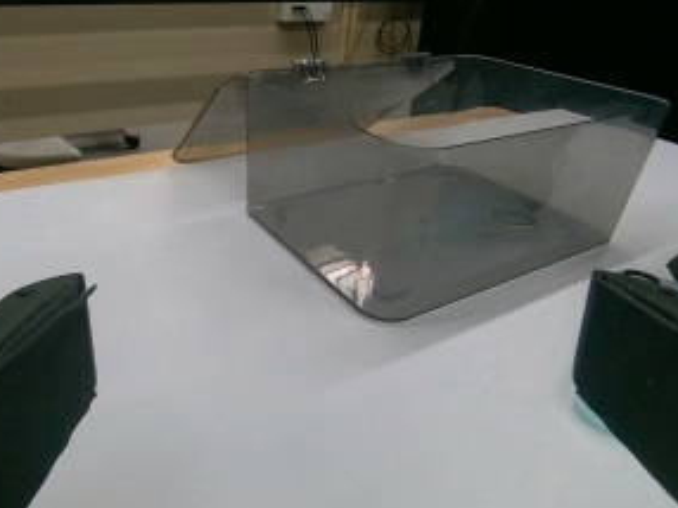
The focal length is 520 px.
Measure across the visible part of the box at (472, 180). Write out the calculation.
Real size: about 25.8 cm
Opposite edges: (248, 202), (644, 165)
Size in pixels = sqrt((644 - 248)^2 + (202 - 165)^2) = 398 px
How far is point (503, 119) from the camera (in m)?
0.422
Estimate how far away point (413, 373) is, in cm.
24.1
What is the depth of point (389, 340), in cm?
26.1
